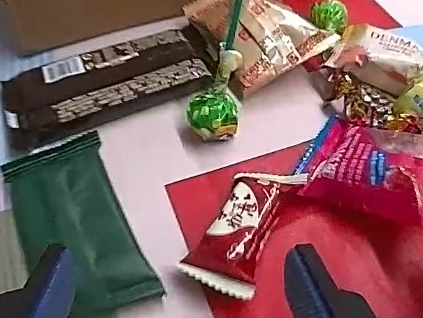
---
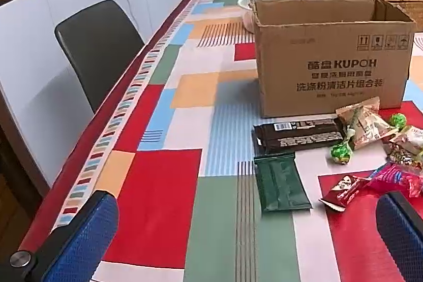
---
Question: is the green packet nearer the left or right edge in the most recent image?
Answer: right

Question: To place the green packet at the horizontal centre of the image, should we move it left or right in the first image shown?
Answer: right

